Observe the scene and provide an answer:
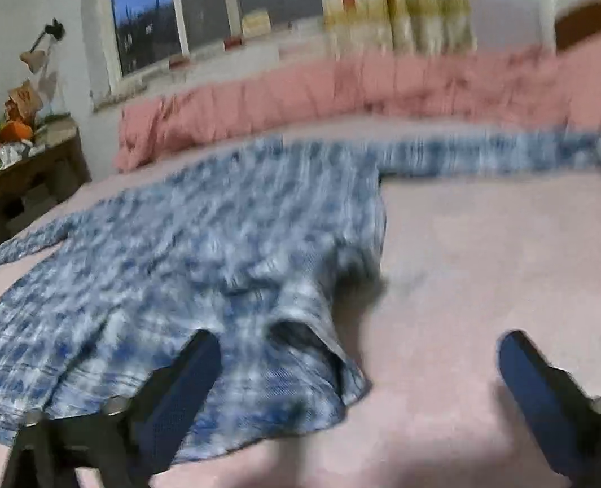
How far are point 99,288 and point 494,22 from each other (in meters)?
1.632

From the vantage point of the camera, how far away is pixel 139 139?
1077mm

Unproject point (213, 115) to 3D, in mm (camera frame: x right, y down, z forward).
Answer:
(-310, -428, 1101)

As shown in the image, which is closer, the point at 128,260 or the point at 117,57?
the point at 128,260

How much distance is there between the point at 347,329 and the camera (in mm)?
222

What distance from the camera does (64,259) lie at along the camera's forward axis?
1.607 feet

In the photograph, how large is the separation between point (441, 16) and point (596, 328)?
1313 millimetres

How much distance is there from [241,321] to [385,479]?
0.533 feet

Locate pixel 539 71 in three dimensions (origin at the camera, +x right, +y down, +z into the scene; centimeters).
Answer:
(53.8, -40.7, 58.9)

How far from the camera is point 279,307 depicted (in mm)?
154

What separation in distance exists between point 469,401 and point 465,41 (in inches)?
58.02

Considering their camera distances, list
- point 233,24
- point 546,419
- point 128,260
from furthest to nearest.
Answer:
point 233,24 > point 128,260 > point 546,419

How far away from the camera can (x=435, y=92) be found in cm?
81.1

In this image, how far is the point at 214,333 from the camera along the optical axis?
0.834 ft

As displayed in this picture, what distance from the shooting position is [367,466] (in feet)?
0.432

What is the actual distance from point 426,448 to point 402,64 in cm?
103.5

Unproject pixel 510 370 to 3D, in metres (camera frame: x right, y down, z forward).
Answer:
(0.067, 0.043, 0.093)

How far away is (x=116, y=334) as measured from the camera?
25.5 centimetres

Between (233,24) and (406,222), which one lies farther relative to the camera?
(233,24)

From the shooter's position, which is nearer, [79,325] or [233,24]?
[79,325]

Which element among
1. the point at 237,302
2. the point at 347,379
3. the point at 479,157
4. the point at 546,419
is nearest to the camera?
the point at 546,419

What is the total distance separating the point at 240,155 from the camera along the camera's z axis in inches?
29.28

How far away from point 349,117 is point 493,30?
83.1 centimetres
